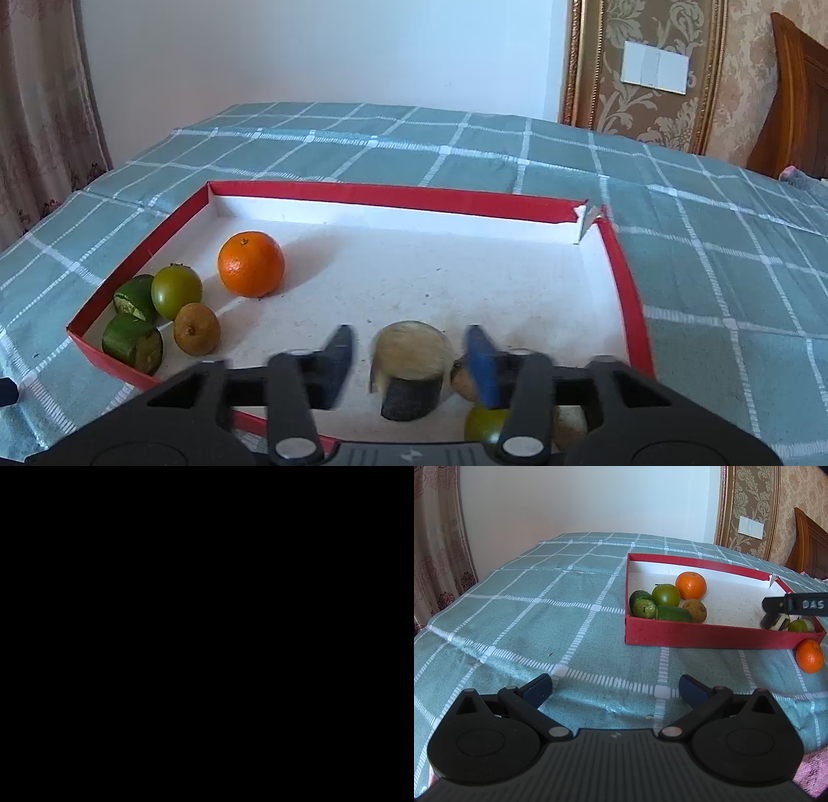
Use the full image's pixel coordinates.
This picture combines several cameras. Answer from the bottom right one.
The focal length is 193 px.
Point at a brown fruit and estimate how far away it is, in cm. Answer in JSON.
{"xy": [694, 610], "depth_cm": 19.6}
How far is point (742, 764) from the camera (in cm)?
3.7
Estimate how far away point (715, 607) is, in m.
0.241
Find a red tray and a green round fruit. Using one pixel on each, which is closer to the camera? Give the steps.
Red tray: pixel (711, 635), depth ≈ 16.8 cm
Green round fruit: pixel (666, 595), depth ≈ 21.0 cm
Comparison: 16.8 < 21.0
Answer: red tray
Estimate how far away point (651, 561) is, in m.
0.310
